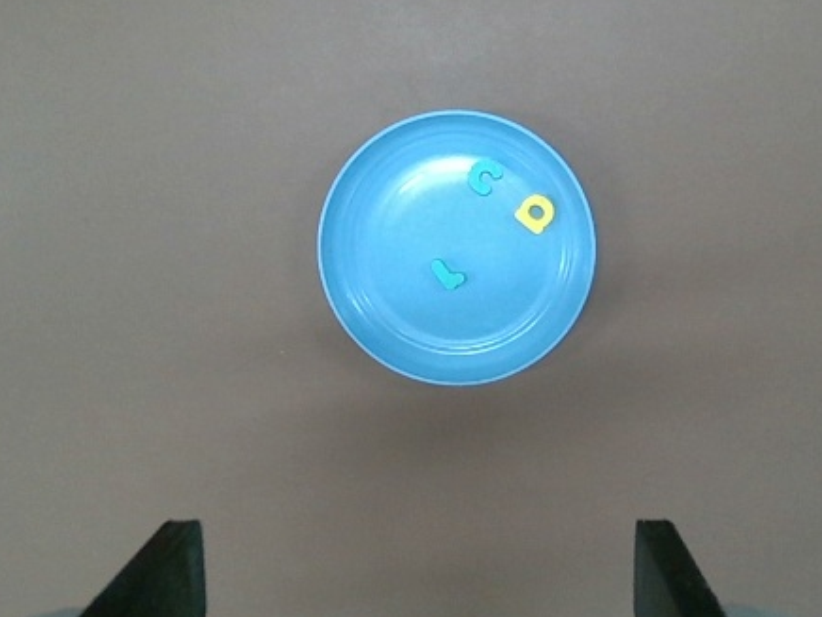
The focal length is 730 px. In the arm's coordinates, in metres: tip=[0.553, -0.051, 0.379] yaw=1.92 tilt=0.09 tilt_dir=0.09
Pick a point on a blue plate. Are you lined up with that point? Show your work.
Blue plate: pixel (455, 223)
Where the gripper would land: (466, 253)
Gap right in the picture ≈ -0.007 m
Gap up in the picture ≈ 0.022 m
Picture right, in the arm's axes = (cos(yaw), sin(yaw)) = (cos(1.92), sin(1.92)) = (-0.342, 0.940)
Picture up, in the arm's axes = (-sin(yaw), cos(yaw)) = (-0.940, -0.342)
Move = gap right × picture right + gap up × picture up = -0.007 × (-0.342, 0.940) + 0.022 × (-0.940, -0.342) = (-0.018, -0.014) m
New position = tip + move = (0.553, -0.051) + (-0.018, -0.014) = (0.535, -0.065) m
Distance to move = √((-0.018)² + (-0.014)²) = 0.023 m
Lined up (within 0.02 m)? 0.023 ≥ 0.02, so no
